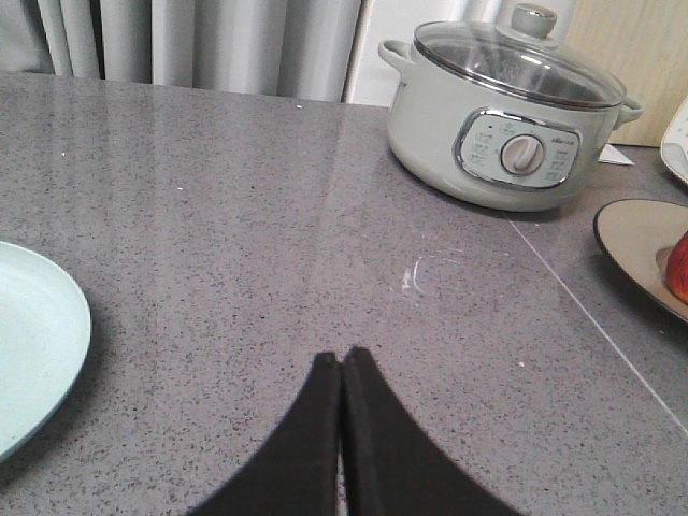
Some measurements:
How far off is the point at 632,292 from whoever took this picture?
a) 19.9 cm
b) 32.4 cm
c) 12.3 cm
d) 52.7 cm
d)

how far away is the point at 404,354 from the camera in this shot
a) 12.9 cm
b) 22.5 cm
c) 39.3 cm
c)

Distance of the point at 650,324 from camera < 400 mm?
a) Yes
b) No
b)

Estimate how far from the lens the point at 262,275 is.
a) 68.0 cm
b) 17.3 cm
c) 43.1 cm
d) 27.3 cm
c)

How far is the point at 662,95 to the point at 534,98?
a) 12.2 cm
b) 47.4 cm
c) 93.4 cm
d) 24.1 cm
b)

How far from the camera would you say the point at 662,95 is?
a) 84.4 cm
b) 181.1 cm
a)

